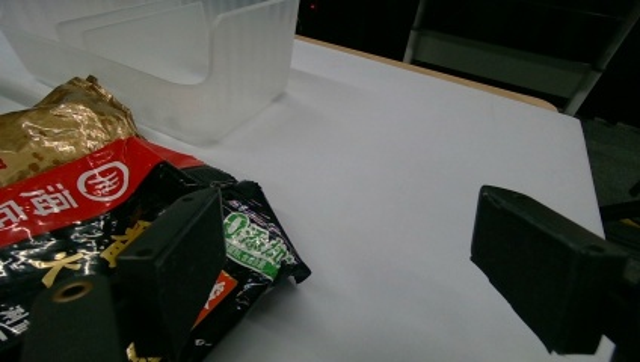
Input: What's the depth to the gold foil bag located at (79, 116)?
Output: approx. 0.210 m
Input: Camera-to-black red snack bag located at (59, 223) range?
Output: approx. 0.153 m
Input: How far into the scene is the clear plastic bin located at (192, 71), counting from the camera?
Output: approx. 0.343 m
